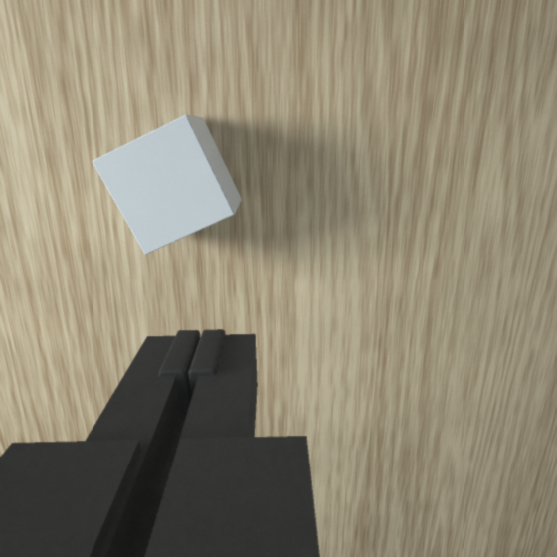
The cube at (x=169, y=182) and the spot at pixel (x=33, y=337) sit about 15cm from each other.
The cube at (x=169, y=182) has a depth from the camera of 19cm.
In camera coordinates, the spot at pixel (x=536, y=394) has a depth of 29cm.
